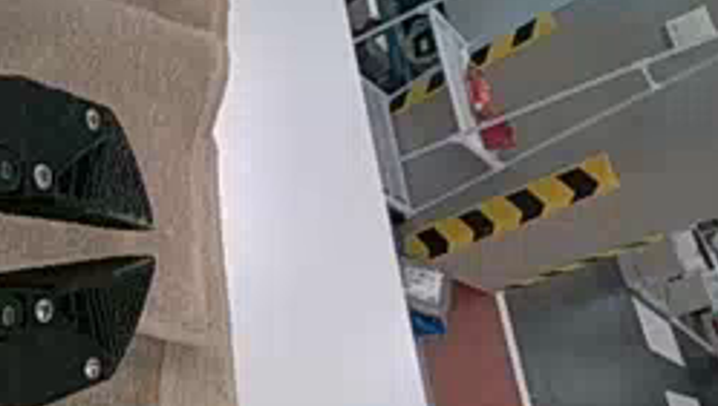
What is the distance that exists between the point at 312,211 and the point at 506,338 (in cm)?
278.1

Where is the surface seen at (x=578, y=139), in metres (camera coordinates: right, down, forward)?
(0.735, -0.211, 2.107)

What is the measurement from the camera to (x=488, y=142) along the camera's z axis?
2092mm

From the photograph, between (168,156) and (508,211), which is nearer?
(168,156)

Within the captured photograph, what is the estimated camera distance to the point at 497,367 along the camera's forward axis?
2.83 meters

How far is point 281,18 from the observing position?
1.760ft

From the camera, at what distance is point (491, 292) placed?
9.676 ft

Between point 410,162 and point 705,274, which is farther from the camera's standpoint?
point 705,274

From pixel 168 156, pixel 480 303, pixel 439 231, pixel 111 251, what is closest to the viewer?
pixel 111 251

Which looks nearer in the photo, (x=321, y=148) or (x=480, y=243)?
(x=321, y=148)

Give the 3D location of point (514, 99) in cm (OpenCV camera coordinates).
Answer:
(56.9, -37.7, 230.6)

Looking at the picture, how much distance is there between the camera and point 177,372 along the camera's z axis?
0.28 metres

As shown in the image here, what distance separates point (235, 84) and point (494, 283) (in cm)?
250.1

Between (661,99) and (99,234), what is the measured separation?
6.698 ft

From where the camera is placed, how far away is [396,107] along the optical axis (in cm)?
261.9

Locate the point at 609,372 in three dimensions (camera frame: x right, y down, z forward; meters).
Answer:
(1.809, 1.228, 4.422)

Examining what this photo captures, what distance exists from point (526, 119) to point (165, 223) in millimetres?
2064

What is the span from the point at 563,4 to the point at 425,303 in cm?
119.4

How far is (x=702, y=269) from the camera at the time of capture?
25.717 feet

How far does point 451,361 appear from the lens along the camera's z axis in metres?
2.49

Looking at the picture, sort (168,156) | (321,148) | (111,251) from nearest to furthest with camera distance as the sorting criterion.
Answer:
1. (111,251)
2. (168,156)
3. (321,148)

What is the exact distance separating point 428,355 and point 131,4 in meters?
2.14

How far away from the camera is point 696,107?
1.92 meters
